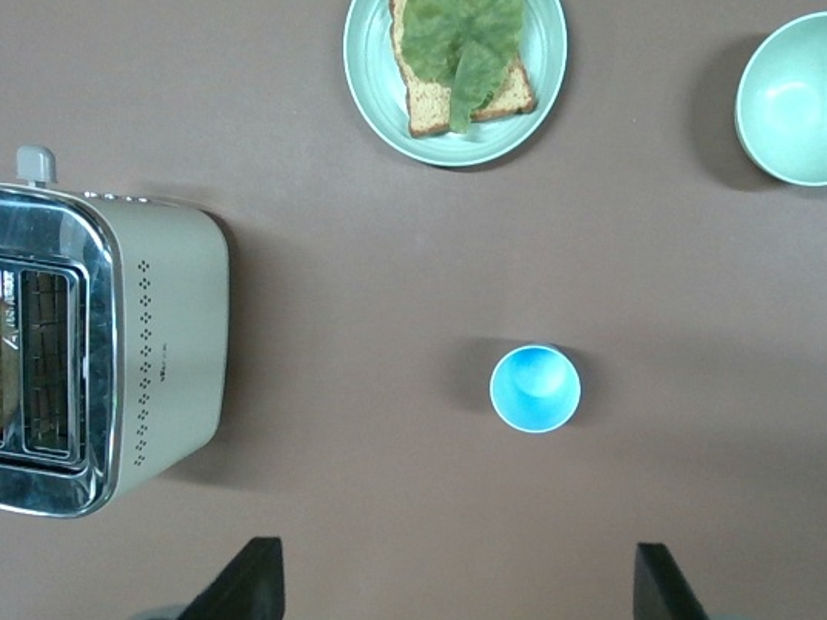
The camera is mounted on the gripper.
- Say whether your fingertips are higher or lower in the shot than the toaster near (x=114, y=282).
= lower
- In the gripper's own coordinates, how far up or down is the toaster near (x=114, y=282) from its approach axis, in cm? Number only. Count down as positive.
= -8.8
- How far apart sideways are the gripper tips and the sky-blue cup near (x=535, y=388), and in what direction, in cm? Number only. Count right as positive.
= 4.7
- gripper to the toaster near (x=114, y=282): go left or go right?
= left
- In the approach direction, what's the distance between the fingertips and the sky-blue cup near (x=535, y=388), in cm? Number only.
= 43.0
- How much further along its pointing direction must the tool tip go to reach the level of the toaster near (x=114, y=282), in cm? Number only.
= 27.4
